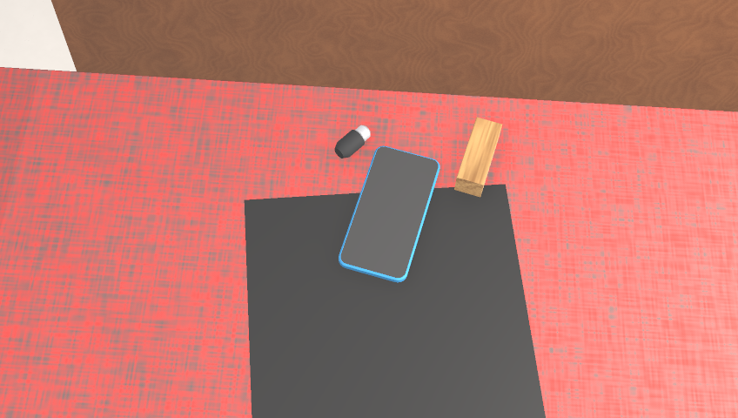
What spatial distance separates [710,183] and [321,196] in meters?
0.424

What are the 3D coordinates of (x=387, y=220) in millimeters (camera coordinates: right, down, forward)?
(20, 12, 1096)

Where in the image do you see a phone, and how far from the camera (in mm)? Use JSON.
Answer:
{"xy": [389, 214], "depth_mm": 1100}

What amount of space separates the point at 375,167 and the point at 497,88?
527 mm

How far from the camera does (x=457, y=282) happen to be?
1.073 meters

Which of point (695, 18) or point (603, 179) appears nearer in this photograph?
point (603, 179)

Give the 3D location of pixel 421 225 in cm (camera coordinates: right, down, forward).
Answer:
(5.5, 1.7, 109.6)

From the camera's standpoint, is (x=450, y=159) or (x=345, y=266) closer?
(x=345, y=266)

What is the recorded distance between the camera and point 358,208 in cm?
110.2

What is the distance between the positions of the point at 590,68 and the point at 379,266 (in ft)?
2.058

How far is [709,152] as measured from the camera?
1159 millimetres

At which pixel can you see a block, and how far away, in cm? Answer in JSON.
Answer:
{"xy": [478, 157], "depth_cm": 111.5}

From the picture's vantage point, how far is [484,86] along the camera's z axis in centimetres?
159.6

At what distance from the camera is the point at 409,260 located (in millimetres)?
1075

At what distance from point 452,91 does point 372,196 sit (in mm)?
543

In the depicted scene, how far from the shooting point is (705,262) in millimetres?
1094

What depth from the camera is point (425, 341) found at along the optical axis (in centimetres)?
104.1

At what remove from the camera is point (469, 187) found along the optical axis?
3.649 ft

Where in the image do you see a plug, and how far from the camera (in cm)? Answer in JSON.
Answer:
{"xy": [352, 142], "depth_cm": 112.8}

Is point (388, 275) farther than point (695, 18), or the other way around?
point (695, 18)
